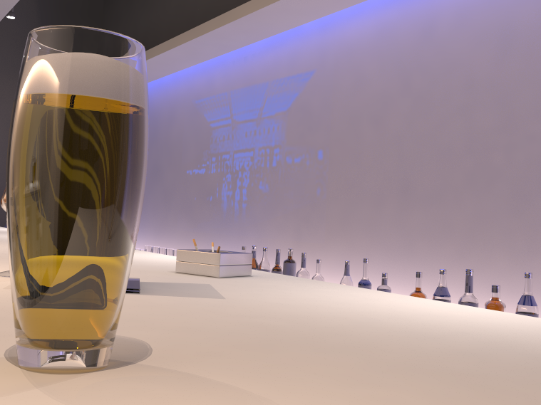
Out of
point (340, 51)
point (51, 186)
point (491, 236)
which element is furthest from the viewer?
point (340, 51)

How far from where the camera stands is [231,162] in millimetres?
4719

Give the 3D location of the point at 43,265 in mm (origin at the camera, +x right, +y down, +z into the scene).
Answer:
(-159, 44, 439)

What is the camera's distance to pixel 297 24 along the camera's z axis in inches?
152

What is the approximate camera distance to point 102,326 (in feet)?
1.51

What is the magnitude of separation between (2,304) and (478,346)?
550 millimetres

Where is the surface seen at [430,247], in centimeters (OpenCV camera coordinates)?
(78, 22, 313)

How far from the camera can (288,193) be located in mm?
4107

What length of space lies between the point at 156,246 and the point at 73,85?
4782mm

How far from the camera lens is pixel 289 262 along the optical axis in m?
3.59

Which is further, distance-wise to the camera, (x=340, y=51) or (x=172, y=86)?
(x=172, y=86)

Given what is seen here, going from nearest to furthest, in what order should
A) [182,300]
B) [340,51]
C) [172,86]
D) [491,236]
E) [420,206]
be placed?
1. [182,300]
2. [491,236]
3. [420,206]
4. [340,51]
5. [172,86]

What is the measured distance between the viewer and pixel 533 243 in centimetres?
269

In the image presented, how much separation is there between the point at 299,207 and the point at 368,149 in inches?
27.1

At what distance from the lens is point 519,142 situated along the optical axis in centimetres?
277

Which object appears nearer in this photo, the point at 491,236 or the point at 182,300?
the point at 182,300

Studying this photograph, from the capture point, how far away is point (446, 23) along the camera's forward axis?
10.3 ft

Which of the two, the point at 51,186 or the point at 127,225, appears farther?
the point at 127,225

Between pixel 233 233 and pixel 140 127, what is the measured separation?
4169 millimetres

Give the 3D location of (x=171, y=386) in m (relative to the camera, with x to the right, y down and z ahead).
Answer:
(-0.07, 0.13, 0.44)

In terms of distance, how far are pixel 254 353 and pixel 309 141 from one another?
3.44 meters

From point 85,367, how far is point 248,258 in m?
0.94

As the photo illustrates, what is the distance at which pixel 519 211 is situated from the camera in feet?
9.02
